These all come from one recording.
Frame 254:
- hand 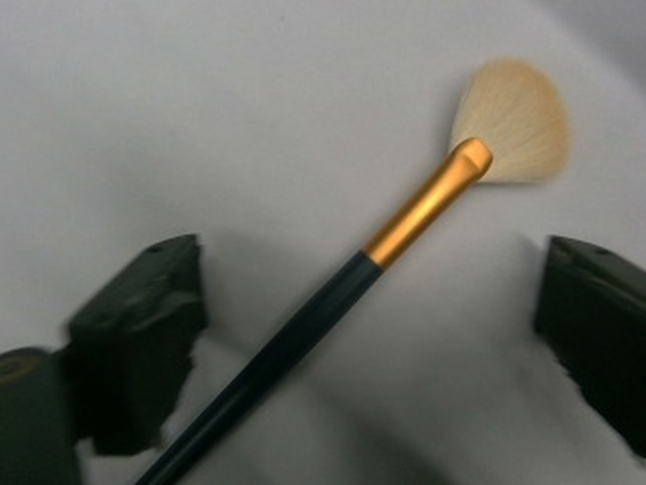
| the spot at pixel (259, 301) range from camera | 0.103 m. |
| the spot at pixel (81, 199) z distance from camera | 0.105 m. |
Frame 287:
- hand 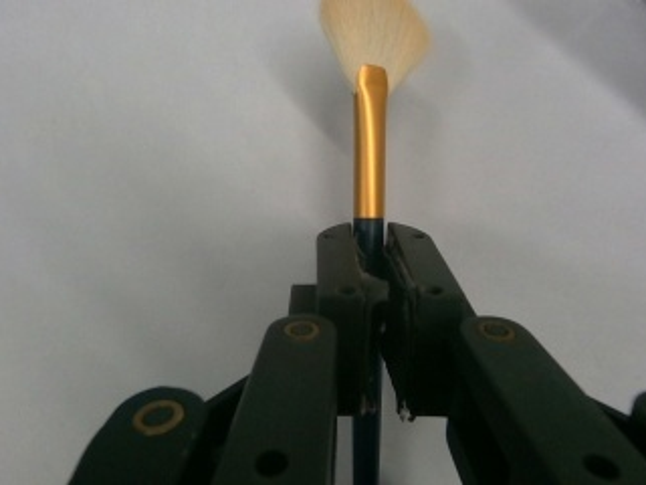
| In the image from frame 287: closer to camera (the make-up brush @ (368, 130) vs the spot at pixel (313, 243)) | The make-up brush @ (368, 130). |
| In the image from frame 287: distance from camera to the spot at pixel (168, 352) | 0.129 m. |
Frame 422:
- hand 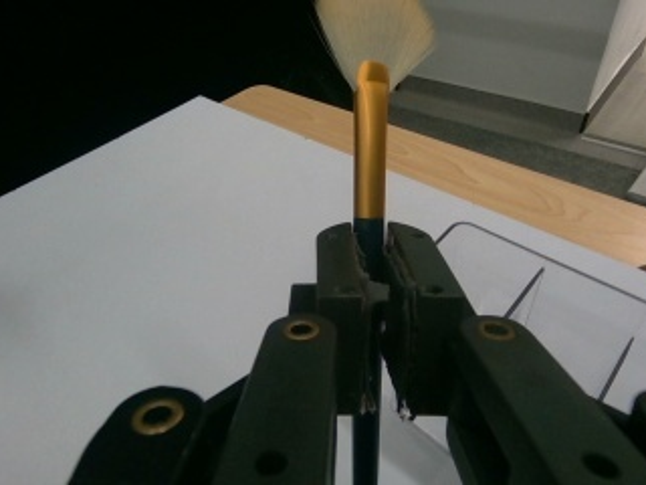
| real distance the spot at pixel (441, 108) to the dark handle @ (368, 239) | 1.804 m. |
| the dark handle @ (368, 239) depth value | 0.100 m. |
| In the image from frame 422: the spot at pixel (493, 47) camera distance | 1.557 m. |
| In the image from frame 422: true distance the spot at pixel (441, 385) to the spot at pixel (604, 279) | 0.284 m. |
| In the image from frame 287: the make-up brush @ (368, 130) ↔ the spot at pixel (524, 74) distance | 0.064 m. |
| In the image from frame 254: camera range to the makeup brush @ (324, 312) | 0.097 m. |
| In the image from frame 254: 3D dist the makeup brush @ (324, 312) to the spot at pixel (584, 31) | 0.092 m. |
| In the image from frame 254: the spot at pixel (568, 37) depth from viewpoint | 0.105 m. |
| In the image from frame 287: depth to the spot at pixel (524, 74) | 0.127 m. |
